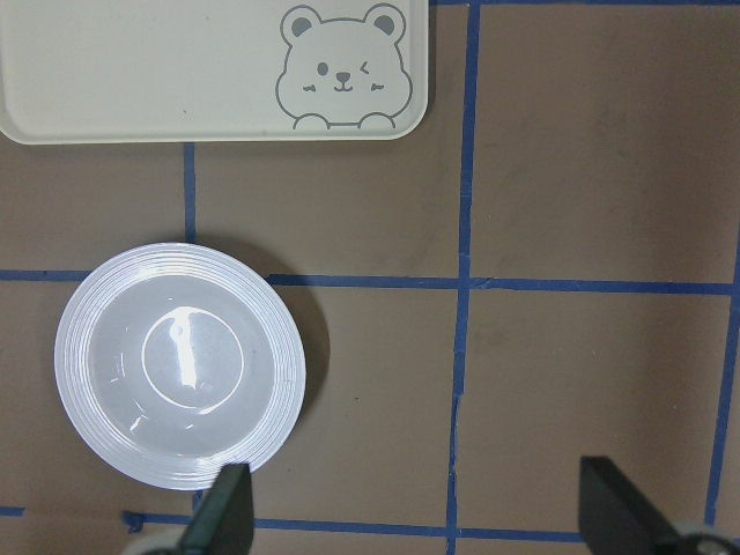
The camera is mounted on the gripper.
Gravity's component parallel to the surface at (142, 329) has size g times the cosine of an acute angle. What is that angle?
roughly 67°
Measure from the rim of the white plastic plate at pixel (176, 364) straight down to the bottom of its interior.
roughly 3 cm
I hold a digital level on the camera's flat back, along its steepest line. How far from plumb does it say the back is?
roughly 81°
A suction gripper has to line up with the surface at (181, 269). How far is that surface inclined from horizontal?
roughly 17°
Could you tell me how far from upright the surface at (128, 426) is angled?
roughly 61°
